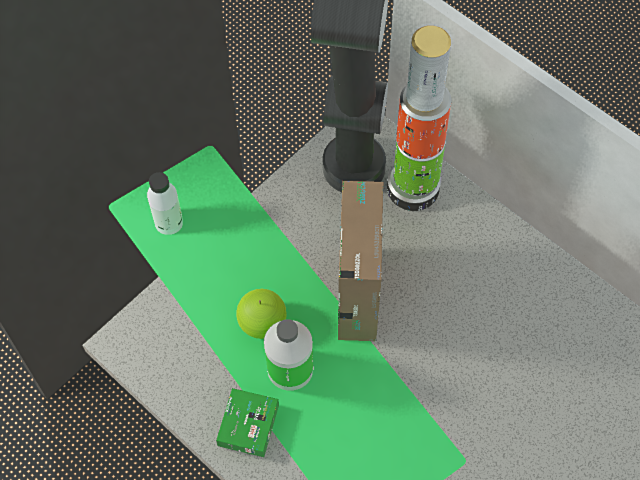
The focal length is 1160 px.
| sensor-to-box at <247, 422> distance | 5.5 feet |
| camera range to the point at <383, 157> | 6.2 feet |
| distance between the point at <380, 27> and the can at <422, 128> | 1.0 feet |
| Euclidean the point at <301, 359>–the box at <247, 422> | 0.4 feet |
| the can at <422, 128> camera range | 5.5 feet |
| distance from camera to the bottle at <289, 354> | 5.3 feet |
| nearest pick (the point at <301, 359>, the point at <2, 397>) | The point at <301, 359> |
